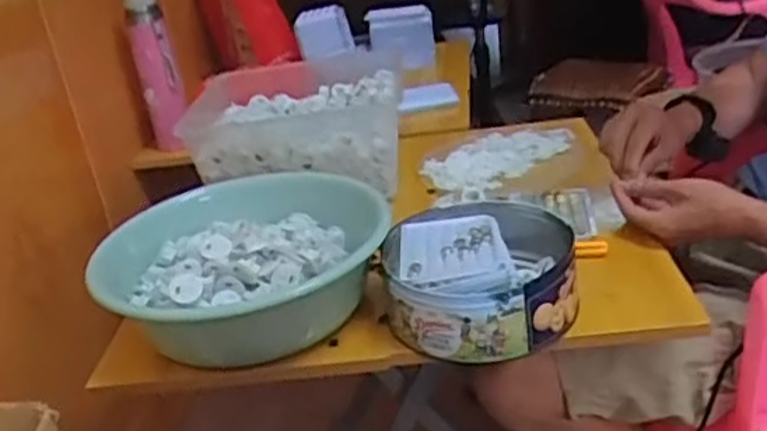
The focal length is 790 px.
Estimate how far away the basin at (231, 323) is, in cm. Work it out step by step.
Opposite edges: (86, 289), (391, 214)
Real size: about 32.8 cm
Size in pixels = sqrt((391 - 86)^2 + (289 - 214)^2) = 314 px
Depth = focal length * real size / size in pixels = 790 * 32.8 / 314 = 82.5 cm
